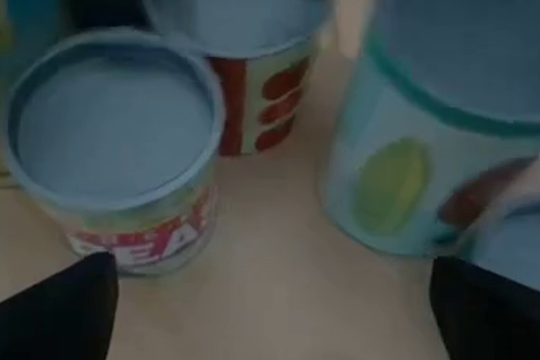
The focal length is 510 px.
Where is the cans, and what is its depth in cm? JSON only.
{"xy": [109, 142], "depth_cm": 13.7}
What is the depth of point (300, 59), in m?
0.156
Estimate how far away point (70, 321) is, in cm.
8.0
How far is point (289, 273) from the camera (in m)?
0.176
